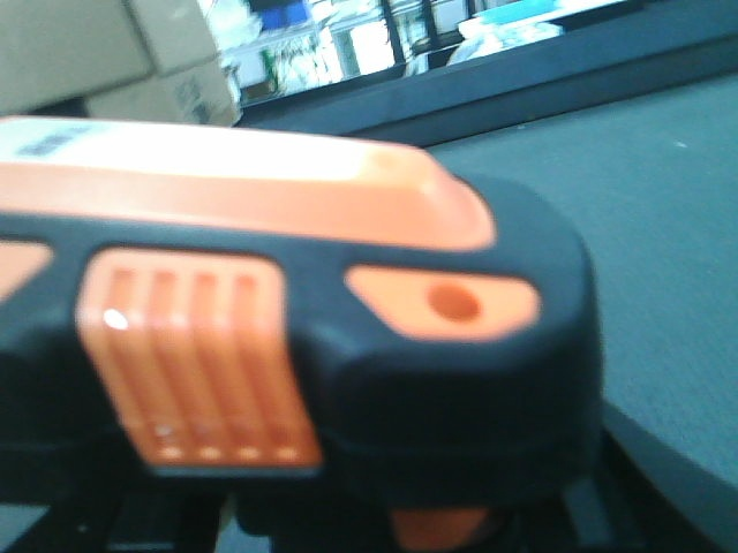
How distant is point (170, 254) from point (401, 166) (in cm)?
3.2

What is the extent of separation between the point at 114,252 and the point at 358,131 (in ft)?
2.173

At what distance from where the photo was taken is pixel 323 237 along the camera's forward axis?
0.065 metres

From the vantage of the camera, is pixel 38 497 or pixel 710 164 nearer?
pixel 38 497

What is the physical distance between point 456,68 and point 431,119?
0.070 meters

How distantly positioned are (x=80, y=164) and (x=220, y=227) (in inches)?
0.90

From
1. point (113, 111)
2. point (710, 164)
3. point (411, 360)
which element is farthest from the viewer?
point (113, 111)

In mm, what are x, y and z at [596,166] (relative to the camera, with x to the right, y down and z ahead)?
(201, -83, 507)

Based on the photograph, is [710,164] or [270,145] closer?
[270,145]

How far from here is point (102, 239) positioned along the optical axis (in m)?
0.063

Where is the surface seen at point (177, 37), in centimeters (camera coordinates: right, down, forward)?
(-27.2, -31.5, 80.8)

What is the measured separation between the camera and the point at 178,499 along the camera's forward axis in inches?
3.47

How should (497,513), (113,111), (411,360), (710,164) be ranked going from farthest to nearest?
(113,111), (710,164), (497,513), (411,360)

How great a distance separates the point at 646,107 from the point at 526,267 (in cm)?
63.2

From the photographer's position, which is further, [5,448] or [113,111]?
[113,111]

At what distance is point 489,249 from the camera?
0.067 m

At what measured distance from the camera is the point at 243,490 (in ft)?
0.219

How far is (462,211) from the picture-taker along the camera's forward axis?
72 millimetres

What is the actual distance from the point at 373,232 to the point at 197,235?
0.020 meters

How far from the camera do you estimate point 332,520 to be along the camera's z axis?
0.274 feet

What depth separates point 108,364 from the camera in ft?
0.190

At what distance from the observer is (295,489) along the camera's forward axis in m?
0.066

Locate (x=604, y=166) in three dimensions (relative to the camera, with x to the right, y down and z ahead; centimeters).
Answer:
(20.6, -8.2, 50.3)
